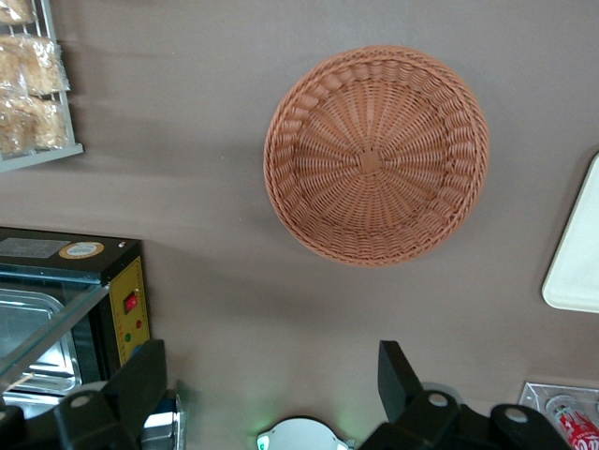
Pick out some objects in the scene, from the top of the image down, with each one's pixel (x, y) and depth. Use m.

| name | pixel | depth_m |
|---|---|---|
| gray wire rack | [43, 25] | 0.488 |
| packaged bread | [43, 69] | 0.481 |
| packaged bread | [48, 130] | 0.508 |
| round wicker basket | [375, 156] | 0.513 |
| black yellow toaster oven | [41, 273] | 0.502 |
| white plastic tray | [572, 280] | 0.575 |
| metal baking tray | [21, 313] | 0.531 |
| red soda can | [567, 415] | 0.625 |

